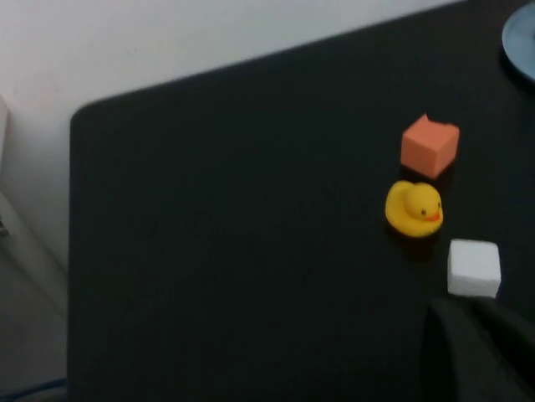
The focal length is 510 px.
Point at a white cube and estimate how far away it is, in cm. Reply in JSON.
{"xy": [474, 266], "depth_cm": 39.2}
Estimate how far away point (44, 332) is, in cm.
93.1
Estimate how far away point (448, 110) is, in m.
0.56
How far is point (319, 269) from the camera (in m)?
0.44
